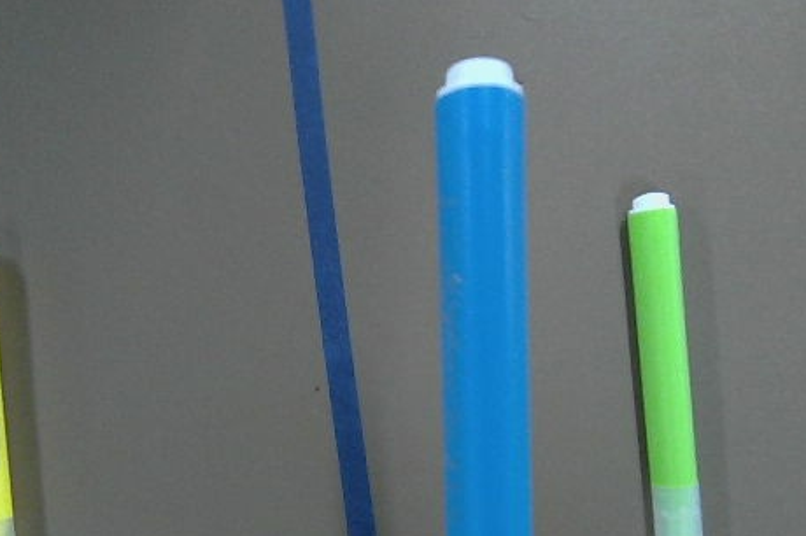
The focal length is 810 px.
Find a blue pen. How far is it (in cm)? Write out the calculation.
Position in the image: (479, 107)
Endpoints: (446, 414), (530, 412)
Size in pixels = sqrt((530 - 446)^2 + (414 - 412)^2) = 84 px
Physical size: about 1.3 cm
Depth = focal length * physical size / size in pixels = 810 * 1.3 / 84 = 12.5 cm
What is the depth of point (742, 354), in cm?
27.3
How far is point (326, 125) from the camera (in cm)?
28.1
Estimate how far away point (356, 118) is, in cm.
28.1
